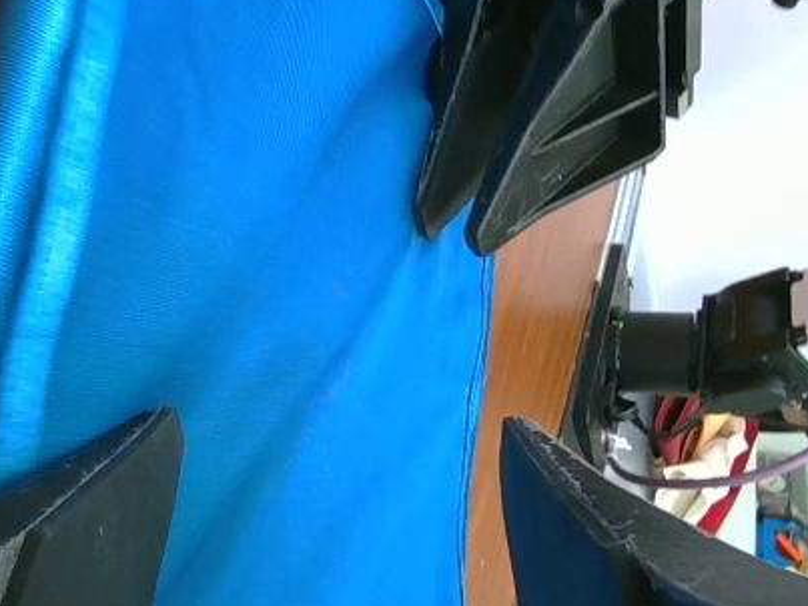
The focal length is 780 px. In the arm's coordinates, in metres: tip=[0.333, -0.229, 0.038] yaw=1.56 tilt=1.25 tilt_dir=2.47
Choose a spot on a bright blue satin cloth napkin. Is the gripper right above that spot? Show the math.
Bright blue satin cloth napkin: pixel (175, 229)
Going straight down, the gripper lands at: (201, 418)
Gap right in the picture ≈ -0.008 m
Gap up in the picture ≈ 0.038 m
Picture right, in the arm's axes = (cos(yaw), sin(yaw)) = (cos(1.56), sin(1.56)) = (0.011, 1.000)
Picture up, in the arm's axes = (-sin(yaw), cos(yaw)) = (-1.000, 0.011)
Move = gap right × picture right + gap up × picture up = -0.008 × (0.011, 1.000) + 0.038 × (-1.000, 0.011) = (-0.038, -0.008) m
New position = tip + move = (0.333, -0.229) + (-0.038, -0.008) = (0.295, -0.237) m
Distance to move = √((-0.038)² + (-0.008)²) = 0.039 m
Lined up (within 0.02 m)? 0.039 ≥ 0.02, so no
